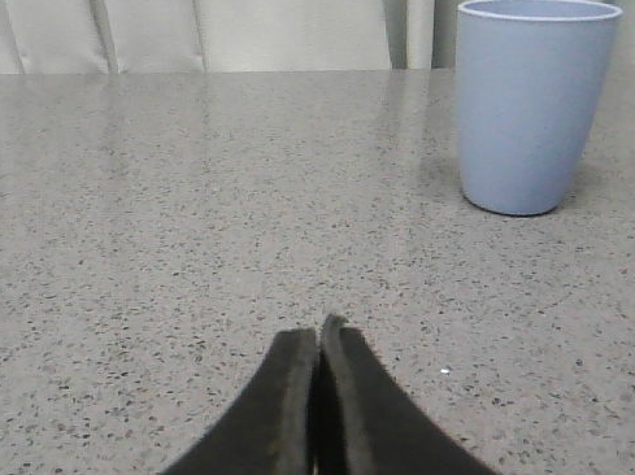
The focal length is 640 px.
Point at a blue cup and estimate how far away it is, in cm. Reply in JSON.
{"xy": [533, 104], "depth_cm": 31.0}
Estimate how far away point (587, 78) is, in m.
0.31
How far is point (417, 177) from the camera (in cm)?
40.3
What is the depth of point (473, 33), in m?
0.31
